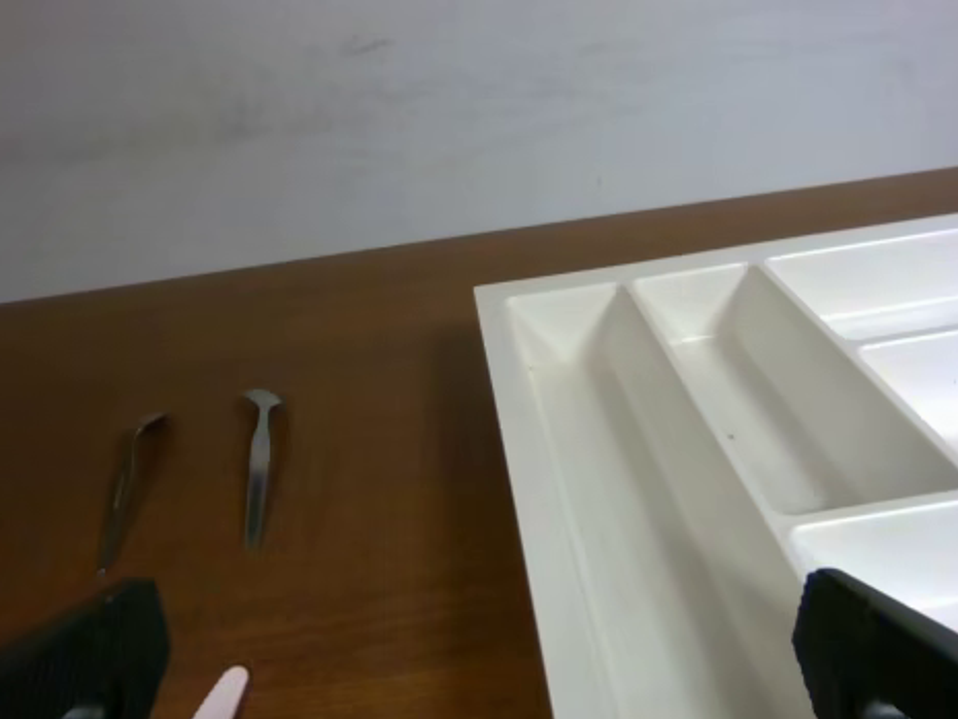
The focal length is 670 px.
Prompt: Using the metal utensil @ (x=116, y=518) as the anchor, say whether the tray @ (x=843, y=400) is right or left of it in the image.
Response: right

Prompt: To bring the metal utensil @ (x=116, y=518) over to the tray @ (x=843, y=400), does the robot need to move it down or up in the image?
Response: up

